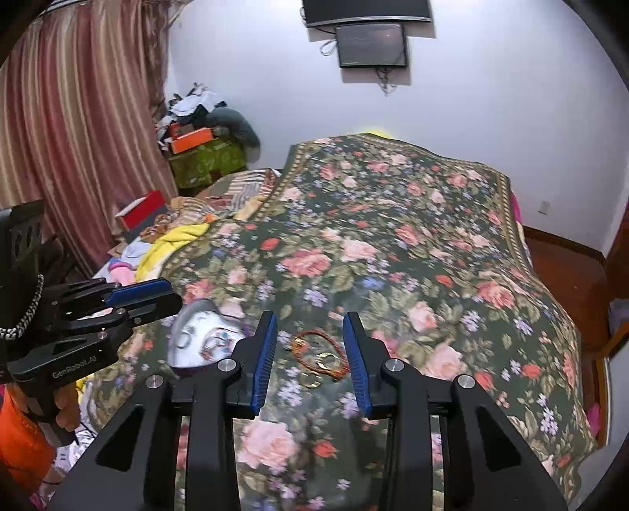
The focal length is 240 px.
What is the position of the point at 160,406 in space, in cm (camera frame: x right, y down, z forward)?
(-4.2, 4.2, 5.1)

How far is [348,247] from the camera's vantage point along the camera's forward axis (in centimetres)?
35.3

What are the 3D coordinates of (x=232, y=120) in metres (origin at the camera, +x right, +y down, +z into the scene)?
(-0.513, -0.962, 1.432)

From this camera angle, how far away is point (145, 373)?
9.14 inches

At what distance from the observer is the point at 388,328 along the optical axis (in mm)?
253

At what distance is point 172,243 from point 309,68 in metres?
1.377

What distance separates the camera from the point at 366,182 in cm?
66.9

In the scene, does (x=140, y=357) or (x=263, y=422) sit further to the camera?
(x=140, y=357)

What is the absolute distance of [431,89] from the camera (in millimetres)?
989

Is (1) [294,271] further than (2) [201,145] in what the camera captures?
No

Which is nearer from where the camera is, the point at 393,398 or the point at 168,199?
the point at 393,398

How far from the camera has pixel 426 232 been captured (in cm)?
45.2

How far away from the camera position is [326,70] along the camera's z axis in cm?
116.2

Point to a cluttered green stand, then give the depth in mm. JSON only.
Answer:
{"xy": [205, 157], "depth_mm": 1428}

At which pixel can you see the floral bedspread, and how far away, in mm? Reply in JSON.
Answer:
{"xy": [393, 256], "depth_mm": 339}

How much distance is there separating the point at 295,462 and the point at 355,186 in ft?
2.166

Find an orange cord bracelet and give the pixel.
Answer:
[320, 346]

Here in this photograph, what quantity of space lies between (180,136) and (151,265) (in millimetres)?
1322

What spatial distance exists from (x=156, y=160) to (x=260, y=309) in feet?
5.922

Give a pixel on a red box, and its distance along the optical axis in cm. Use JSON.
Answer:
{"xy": [142, 214], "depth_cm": 103.9}

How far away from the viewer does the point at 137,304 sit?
138mm
